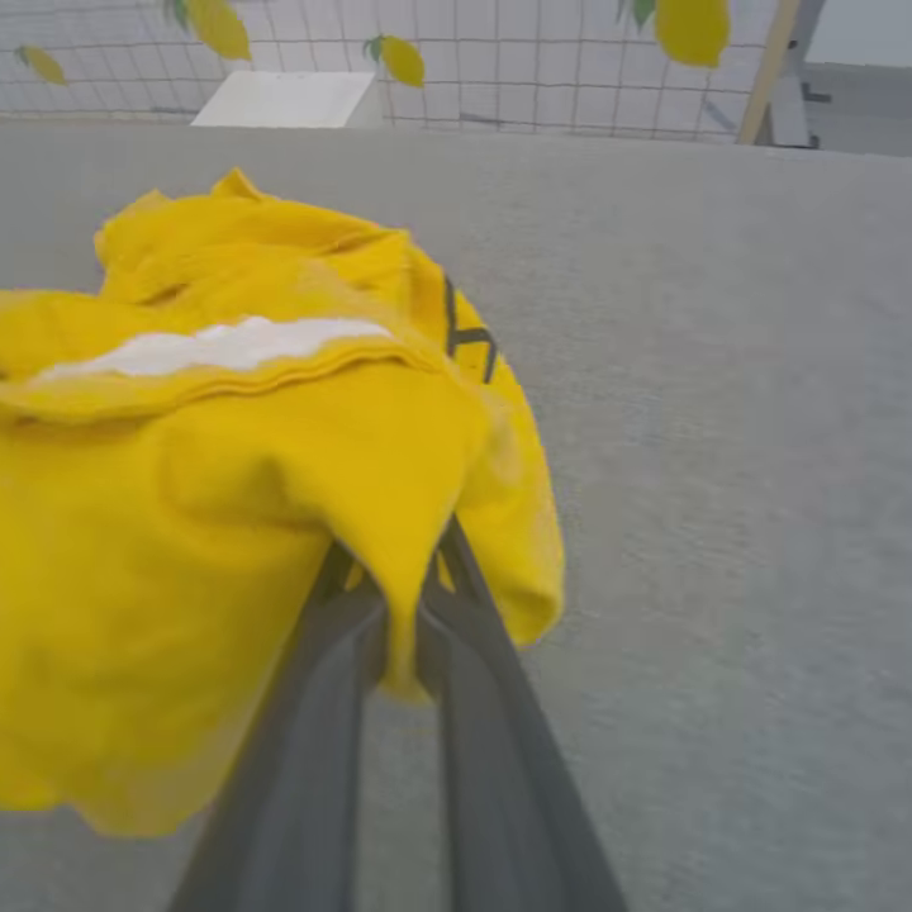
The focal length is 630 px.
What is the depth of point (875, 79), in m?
0.782
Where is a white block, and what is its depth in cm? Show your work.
Location: (262, 99)
Opposite edges: (209, 98), (380, 100)
Size in the image = √((380 - 209)² + (100 - 98)²) = 171 px
Physical size ≈ 23.1 cm
Depth = focal length × physical size / size in the image = 630 × 23.1 / 171 = 85.1 cm
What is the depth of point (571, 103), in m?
0.754
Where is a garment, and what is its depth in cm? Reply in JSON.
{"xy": [246, 346], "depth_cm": 12.6}
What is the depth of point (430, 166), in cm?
32.3
